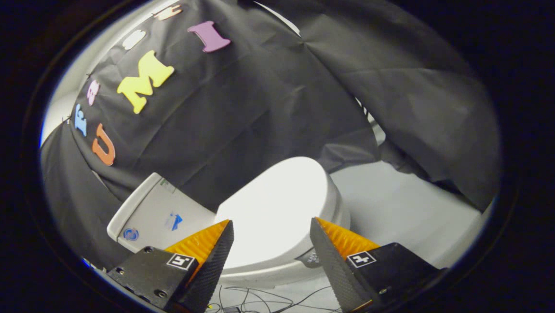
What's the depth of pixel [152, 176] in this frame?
456 mm
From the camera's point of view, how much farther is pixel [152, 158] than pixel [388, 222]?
350 mm
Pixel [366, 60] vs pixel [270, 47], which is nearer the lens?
pixel [366, 60]
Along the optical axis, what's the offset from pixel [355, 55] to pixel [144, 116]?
303 mm
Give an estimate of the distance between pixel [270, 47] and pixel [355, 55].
485 mm
